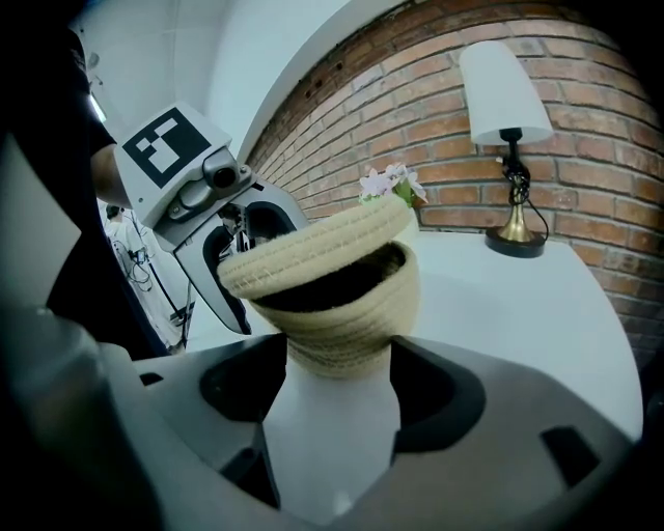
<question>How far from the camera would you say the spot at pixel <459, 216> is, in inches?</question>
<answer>14 inches.</answer>
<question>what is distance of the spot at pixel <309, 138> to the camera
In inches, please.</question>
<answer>23 inches.</answer>
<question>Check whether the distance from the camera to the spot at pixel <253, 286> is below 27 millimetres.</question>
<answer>No.</answer>
